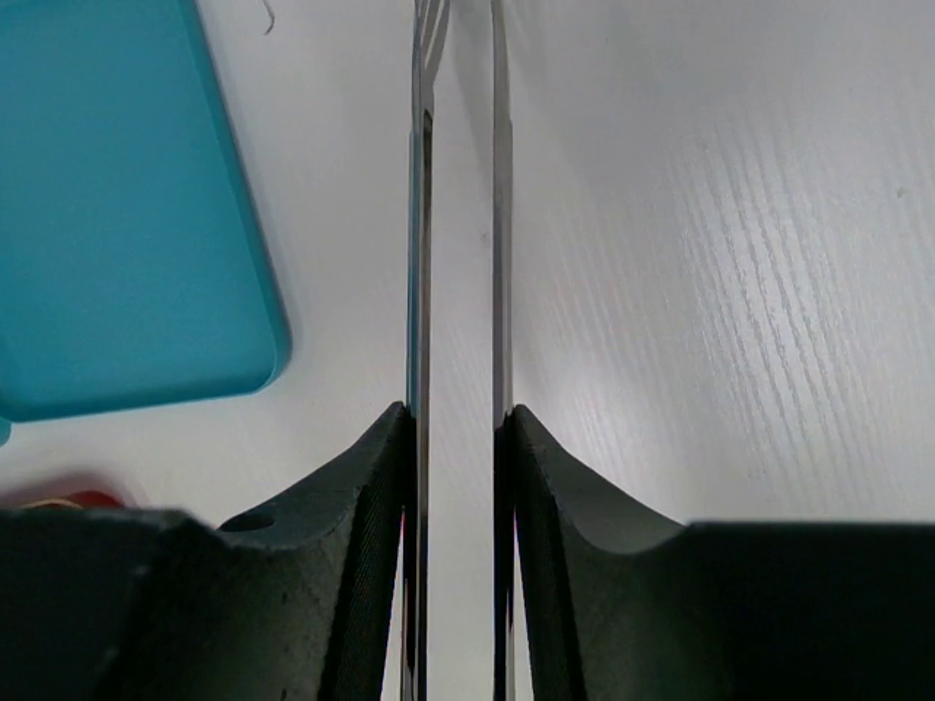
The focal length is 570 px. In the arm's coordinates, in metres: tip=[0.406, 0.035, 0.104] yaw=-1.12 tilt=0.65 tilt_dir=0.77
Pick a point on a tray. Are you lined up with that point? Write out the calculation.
Tray: pixel (140, 298)
Going straight down, the gripper lands at: (513, 338)
Offset right in the picture ≈ -0.177 m
Offset up in the picture ≈ 0.008 m
Picture right, in the arm's axes = (cos(yaw), sin(yaw)) = (cos(-1.12), sin(-1.12)) = (0.436, -0.900)
Picture up, in the arm's axes = (-sin(yaw), cos(yaw)) = (0.900, 0.436)
Move = offset right × picture right + offset up × picture up = -0.177 × (0.436, -0.900) + 0.008 × (0.900, 0.436) = (-0.070, 0.163) m
Goal = tip + move = (0.406, 0.035) + (-0.070, 0.163) = (0.336, 0.198) m
Distance to move = √((-0.070)² + 0.163²) = 0.177 m
Lined up (within 0.02 m)? 0.177 ≥ 0.02, so no
